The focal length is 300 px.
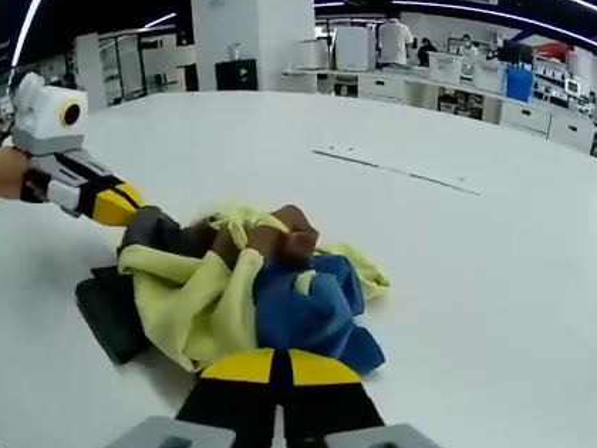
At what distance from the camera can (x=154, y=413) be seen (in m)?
0.139

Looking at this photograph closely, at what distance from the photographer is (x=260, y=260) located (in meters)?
0.159

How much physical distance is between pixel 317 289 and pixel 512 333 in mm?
177

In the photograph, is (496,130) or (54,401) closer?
(54,401)

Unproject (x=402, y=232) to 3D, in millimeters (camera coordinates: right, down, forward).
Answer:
(110, 10, 303)

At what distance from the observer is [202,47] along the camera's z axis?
2.722 meters

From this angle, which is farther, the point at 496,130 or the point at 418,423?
the point at 496,130

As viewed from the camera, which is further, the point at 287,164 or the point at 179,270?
the point at 287,164

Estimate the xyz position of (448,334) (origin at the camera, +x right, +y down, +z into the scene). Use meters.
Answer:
(0.111, 0.082, 0.190)

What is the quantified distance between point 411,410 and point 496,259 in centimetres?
18.9

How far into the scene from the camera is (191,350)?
138 mm

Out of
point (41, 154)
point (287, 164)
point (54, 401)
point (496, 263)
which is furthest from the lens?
point (287, 164)

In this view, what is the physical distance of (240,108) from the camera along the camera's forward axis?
90.5cm

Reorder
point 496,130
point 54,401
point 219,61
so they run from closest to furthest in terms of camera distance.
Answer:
1. point 54,401
2. point 496,130
3. point 219,61

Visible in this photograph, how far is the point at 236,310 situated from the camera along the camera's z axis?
5.32 inches

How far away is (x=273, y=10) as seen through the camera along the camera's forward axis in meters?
2.352

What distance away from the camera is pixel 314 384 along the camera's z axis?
88mm

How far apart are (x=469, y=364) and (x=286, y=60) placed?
3.067 meters

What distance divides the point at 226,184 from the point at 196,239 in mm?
222

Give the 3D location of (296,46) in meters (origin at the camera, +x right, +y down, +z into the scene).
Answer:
(0.008, -1.592, 2.354)

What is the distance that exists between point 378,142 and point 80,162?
0.506 metres

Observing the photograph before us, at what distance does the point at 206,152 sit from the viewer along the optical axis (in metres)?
0.533

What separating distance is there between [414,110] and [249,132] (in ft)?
1.887
